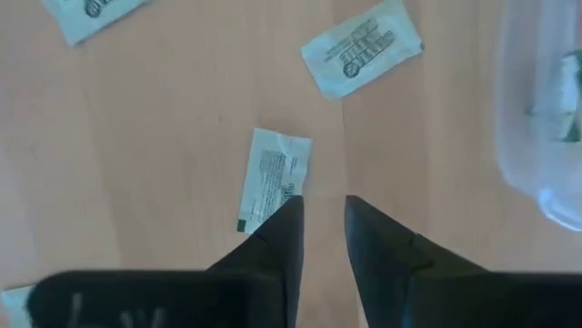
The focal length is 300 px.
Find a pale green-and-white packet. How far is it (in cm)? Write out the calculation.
Location: (279, 150)
Edge pixels: (246, 179), (302, 189)
Apparent span = sqrt((302 - 246)**2 + (189 - 179)**2) = 57 px
Physical span ~ 3.2 cm
Distance from the camera = focal length * physical span / apparent span = 300 * 3.2 / 57 = 16.8 cm
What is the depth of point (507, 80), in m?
0.161
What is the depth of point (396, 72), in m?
0.159
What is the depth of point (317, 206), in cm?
16.8
